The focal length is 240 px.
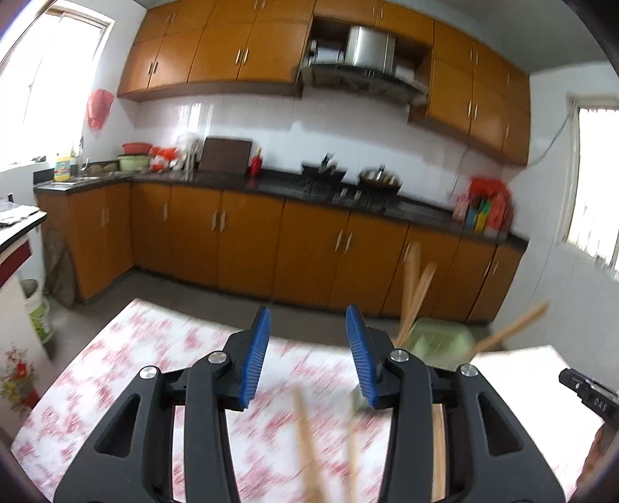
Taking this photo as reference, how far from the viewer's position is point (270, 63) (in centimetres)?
118.2

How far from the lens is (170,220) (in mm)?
1358

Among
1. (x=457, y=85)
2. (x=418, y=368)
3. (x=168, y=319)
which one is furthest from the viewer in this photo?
(x=457, y=85)

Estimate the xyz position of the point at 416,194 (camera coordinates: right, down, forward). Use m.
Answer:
(0.894, -0.477, 1.802)

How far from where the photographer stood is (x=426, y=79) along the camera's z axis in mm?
1237

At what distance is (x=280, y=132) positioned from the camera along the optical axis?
168.2 centimetres

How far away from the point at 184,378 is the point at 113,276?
1764 mm

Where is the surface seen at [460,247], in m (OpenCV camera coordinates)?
(1.015, -0.028, 1.366)

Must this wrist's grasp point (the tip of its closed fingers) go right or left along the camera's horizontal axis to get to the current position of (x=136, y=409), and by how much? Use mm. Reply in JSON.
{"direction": "left", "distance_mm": 57}

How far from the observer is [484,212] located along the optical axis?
161.7 centimetres

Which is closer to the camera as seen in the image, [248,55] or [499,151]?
[248,55]

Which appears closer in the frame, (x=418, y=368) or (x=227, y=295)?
(x=418, y=368)

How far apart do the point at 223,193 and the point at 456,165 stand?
6.144ft

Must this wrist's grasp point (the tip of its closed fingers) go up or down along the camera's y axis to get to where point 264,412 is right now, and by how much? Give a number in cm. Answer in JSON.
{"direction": "down", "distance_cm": 18.7}

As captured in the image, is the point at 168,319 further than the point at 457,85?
No

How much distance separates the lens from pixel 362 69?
1.115 metres

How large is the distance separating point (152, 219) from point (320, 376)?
1.538 metres

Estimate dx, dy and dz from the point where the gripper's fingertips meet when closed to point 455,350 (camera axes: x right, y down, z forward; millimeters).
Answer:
(205, 103, 137)

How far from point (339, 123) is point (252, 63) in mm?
806

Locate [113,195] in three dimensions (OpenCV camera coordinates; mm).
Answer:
(-1260, -361, 1126)

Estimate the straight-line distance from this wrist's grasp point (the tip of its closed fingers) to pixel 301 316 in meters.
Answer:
1.440

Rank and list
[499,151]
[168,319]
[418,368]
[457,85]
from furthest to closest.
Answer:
[499,151]
[457,85]
[168,319]
[418,368]

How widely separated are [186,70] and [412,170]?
1925 mm

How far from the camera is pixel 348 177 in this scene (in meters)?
1.782

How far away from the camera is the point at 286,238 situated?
1387mm

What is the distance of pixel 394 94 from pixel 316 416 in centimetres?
181.8

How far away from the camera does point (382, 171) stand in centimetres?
145.7
